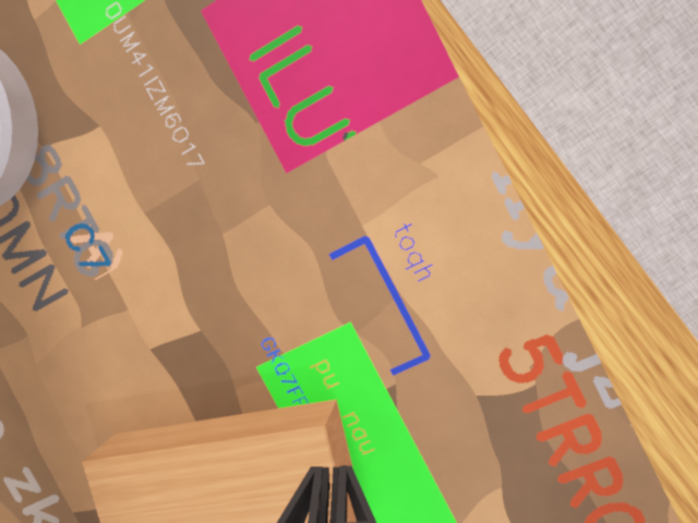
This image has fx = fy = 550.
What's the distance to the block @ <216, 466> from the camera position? 249 mm
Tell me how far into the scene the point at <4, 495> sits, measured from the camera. 306 mm
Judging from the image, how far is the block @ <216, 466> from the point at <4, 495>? 147 mm
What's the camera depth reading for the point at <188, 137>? 258 mm
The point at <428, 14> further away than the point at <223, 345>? no
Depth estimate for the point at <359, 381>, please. 264 mm
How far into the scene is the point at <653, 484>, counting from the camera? 250 mm
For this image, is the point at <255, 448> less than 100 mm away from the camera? no
